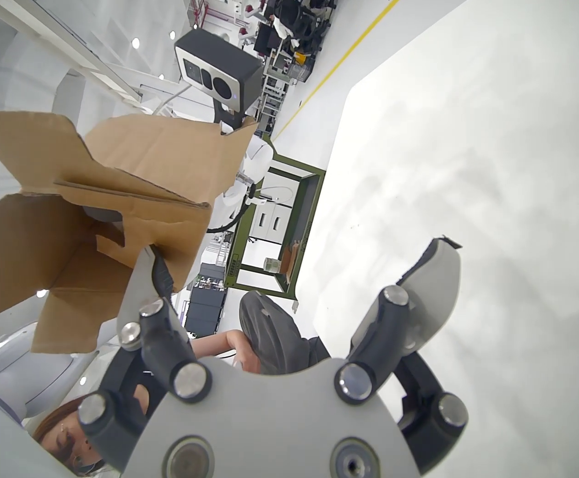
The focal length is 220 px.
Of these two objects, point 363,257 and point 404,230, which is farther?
point 363,257

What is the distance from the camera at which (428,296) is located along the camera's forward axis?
81 millimetres

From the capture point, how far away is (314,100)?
262.2 centimetres

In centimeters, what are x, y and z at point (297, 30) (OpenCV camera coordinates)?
(8.5, -252.3, 243.8)

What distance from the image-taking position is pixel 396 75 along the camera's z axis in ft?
1.25

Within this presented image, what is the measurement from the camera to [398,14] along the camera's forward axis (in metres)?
1.36

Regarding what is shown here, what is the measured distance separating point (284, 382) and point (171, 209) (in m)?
0.09

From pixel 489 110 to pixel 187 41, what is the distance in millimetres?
307

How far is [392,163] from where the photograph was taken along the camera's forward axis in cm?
35.7

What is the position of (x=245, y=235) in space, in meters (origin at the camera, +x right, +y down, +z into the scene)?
(-0.195, -0.010, 0.906)

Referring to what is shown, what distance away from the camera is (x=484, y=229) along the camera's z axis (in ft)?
0.69

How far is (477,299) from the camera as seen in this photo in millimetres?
207

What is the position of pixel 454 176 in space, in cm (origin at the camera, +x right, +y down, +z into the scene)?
(19.2, -7.3, 25.0)

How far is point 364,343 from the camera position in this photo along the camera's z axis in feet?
0.23

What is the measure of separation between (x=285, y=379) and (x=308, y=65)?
372.0 centimetres

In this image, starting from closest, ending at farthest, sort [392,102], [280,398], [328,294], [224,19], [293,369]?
[280,398]
[392,102]
[328,294]
[293,369]
[224,19]

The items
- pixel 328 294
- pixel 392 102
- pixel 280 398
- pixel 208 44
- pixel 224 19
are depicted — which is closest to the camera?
pixel 280 398

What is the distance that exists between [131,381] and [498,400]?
265 mm

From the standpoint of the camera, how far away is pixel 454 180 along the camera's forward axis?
249 millimetres

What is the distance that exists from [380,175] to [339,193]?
139 mm

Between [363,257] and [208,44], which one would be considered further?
[363,257]

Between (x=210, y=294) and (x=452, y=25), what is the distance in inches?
162.42
